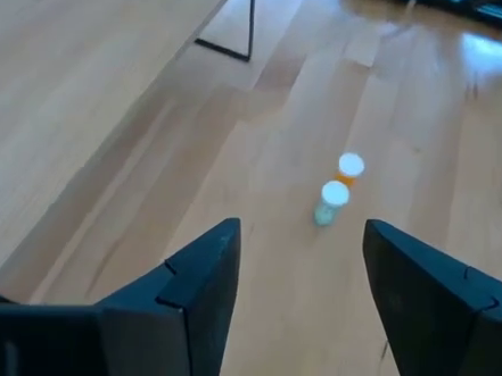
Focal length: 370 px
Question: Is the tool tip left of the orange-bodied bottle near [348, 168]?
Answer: yes

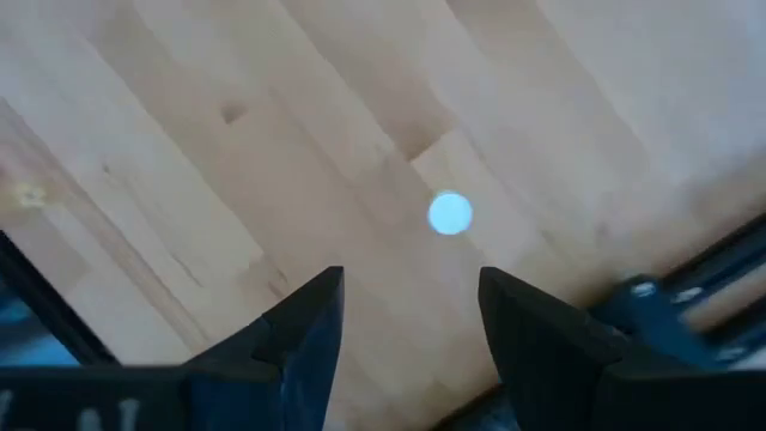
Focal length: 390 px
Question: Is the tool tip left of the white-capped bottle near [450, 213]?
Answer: yes

